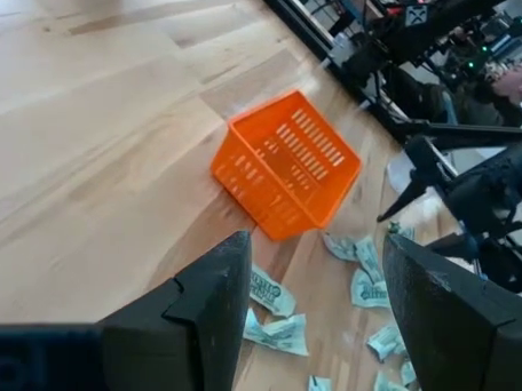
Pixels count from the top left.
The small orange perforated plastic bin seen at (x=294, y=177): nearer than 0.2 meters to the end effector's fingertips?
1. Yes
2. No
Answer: 2
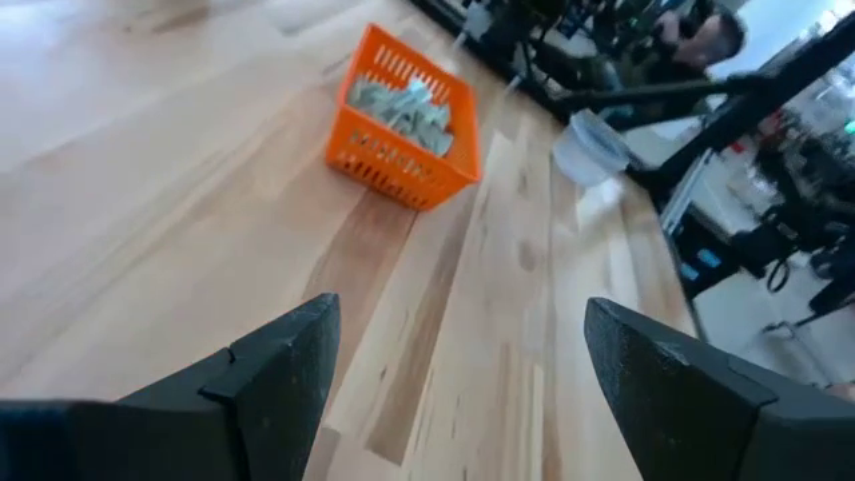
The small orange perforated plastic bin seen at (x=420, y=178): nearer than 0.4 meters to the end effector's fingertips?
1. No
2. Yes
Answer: 2
